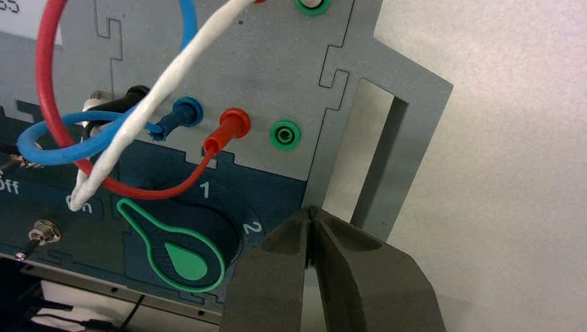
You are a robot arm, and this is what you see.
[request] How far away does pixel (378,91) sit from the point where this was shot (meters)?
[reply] around 0.205m
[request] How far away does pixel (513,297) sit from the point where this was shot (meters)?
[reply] around 0.267m
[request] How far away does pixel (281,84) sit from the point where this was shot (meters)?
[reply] around 0.129m
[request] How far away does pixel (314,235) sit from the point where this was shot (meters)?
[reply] around 0.123m
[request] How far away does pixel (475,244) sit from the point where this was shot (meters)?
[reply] around 0.251m
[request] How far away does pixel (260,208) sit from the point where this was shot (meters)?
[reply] around 0.156m
